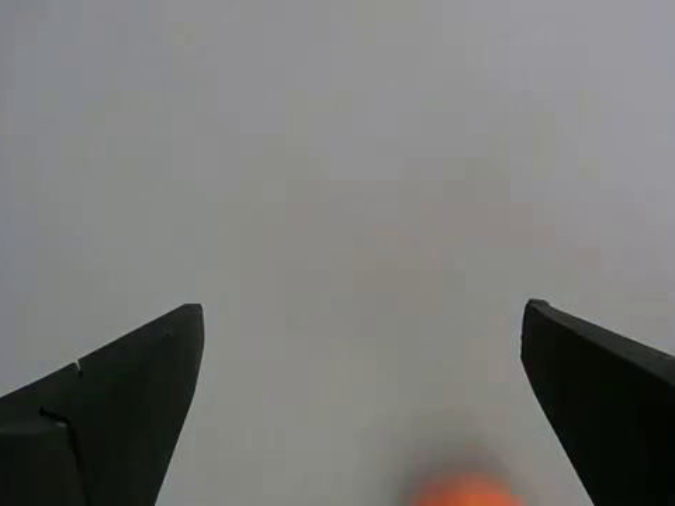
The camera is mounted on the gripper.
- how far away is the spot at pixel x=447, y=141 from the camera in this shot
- It's roughly 23.5 centimeters from the lens.
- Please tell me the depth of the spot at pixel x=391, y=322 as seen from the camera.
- It's 24.1 centimeters away.
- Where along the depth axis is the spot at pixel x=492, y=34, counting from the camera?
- 23.0 centimeters or so.
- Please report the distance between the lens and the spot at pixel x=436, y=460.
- About 24.0 centimeters.
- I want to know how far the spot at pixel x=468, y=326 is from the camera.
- 23.6 centimeters or so.
